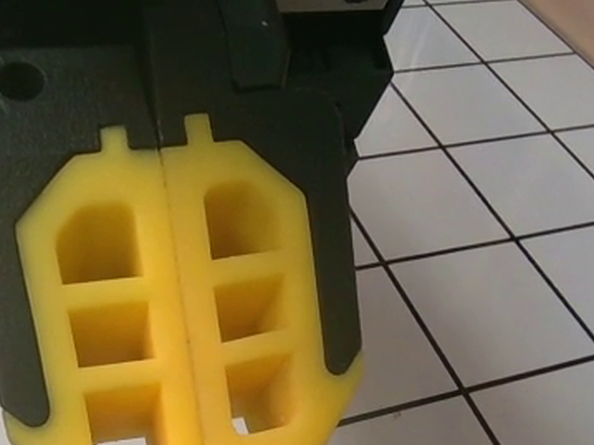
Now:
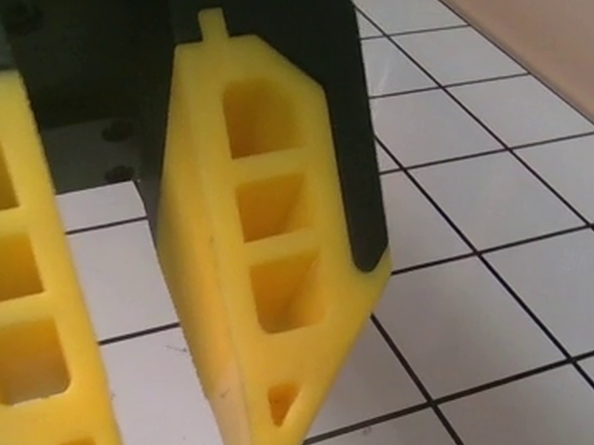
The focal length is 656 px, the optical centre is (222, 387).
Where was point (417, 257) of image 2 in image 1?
[453, 239]
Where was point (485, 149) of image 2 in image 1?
[526, 131]
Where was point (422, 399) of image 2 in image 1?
[454, 386]
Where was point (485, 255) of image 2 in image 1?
[522, 241]
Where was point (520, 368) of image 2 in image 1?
[554, 359]
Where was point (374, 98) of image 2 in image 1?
[415, 71]
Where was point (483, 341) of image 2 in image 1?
[518, 330]
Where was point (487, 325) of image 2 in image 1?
[522, 313]
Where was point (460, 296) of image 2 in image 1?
[496, 283]
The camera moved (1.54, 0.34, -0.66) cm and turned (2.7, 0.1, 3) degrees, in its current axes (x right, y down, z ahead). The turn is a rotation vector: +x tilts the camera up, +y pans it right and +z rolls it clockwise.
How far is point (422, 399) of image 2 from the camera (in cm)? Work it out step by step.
Match in image 1: (454, 386)
Lens distortion: small
With the camera's turn undone = (454, 386) rotated by (-2.7, -0.1, -3) degrees = (453, 405)
Shift in x = 453 − 422 = 31 px
Pixels from centre = 453 − 222 = 231 px
Depth = (focal length × move right − pixels from centre × move ahead) / shift = (656 × 1.54 − 231 × (-0.66)) / 31 = (1010.24 − (-152.46)) / 31 = 1162.7 / 31 = 37.5 cm
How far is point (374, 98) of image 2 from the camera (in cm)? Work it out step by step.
Match in image 1: (415, 71)
Lens distortion: small
With the camera's turn undone = (415, 71) rotated by (-2.7, -0.1, -3) degrees = (394, 99)
Shift in x = 394 − 374 = 20 px
Pixels from centre = 394 − 222 = 172 px
Depth = (focal length × move right − pixels from centre × move ahead) / shift = (656 × 1.54 − 172 × (-0.66)) / 20 = (1010.24 − (-113.52)) / 20 = 1123.76 / 20 = 56.2 cm
